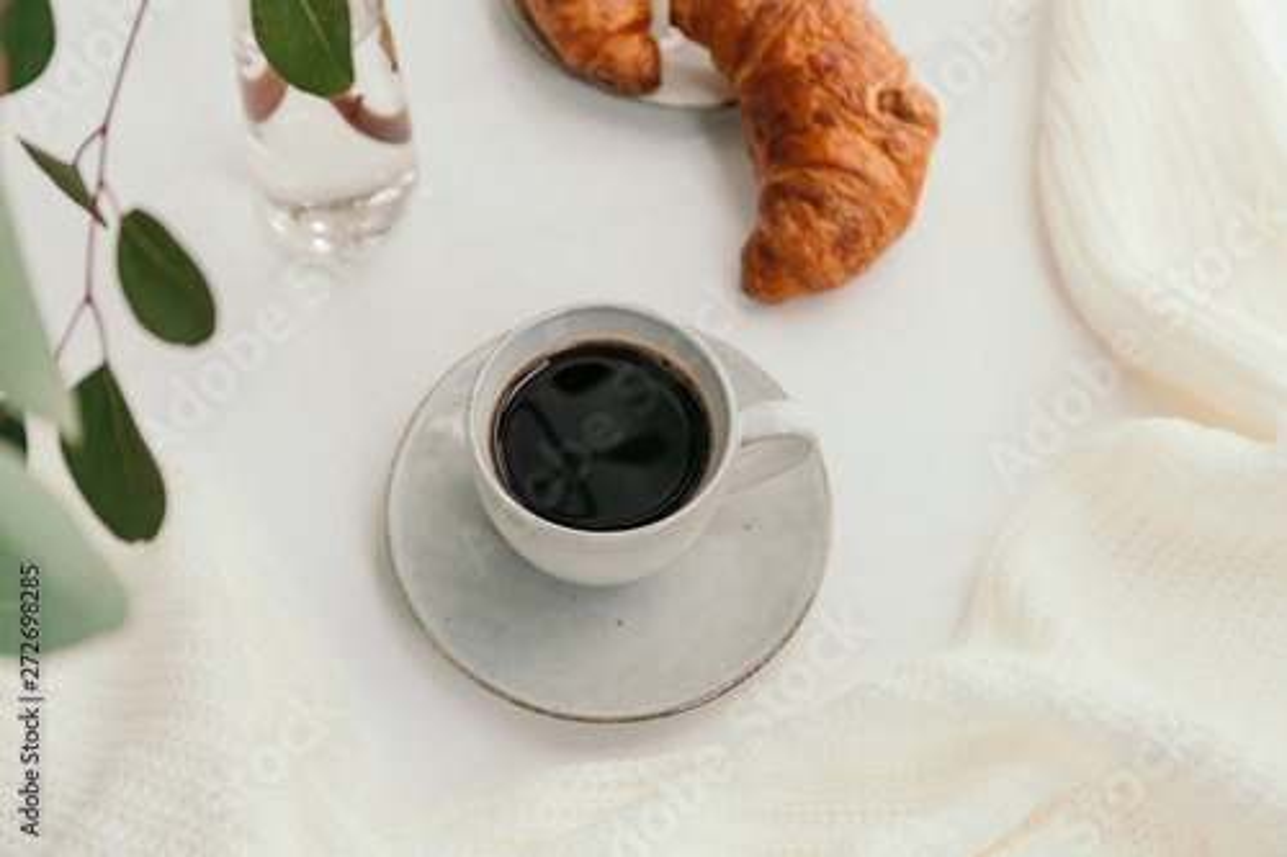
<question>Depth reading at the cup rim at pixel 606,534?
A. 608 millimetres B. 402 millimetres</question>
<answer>A</answer>
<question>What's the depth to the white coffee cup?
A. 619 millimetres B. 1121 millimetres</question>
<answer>A</answer>
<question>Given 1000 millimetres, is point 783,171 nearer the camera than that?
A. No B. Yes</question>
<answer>B</answer>
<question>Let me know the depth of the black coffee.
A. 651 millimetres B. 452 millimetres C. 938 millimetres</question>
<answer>A</answer>
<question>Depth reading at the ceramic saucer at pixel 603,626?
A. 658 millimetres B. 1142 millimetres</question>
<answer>A</answer>
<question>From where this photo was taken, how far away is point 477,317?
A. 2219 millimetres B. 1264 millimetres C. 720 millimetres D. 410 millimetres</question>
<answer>C</answer>
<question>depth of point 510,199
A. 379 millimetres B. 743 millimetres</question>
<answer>B</answer>
